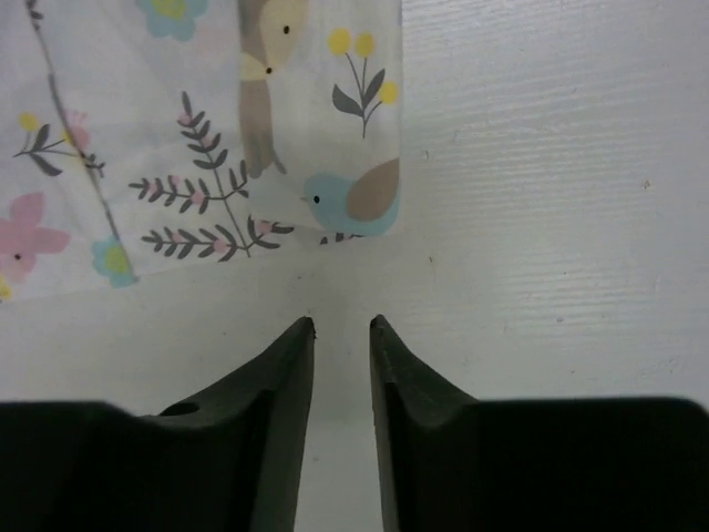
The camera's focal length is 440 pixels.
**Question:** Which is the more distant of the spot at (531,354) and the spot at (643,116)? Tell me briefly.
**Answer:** It's the spot at (531,354).

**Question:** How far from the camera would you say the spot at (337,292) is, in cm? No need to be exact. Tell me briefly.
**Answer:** Roughly 20 cm from the viewpoint.

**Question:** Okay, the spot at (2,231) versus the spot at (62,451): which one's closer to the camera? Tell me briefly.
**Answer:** The nearer one is the spot at (62,451).

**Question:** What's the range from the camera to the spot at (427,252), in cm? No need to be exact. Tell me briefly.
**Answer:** Around 19 cm.

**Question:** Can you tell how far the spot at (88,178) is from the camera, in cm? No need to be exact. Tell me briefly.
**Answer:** Close to 19 cm.

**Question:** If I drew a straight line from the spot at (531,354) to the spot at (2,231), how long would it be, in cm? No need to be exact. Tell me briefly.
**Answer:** ~25 cm

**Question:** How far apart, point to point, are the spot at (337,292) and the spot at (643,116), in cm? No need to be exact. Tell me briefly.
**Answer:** ~14 cm

